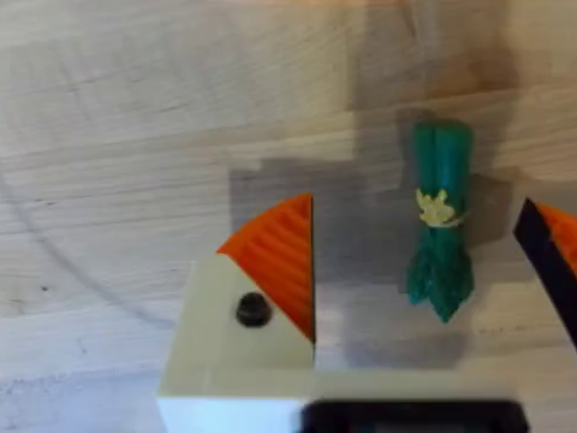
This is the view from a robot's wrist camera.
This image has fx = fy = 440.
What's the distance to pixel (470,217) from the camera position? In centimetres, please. 19.6 cm
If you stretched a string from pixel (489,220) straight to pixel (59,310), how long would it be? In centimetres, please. 21.3 cm
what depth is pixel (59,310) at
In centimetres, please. 22.5 cm
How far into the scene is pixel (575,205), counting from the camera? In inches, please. 7.0 in
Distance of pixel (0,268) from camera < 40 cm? yes
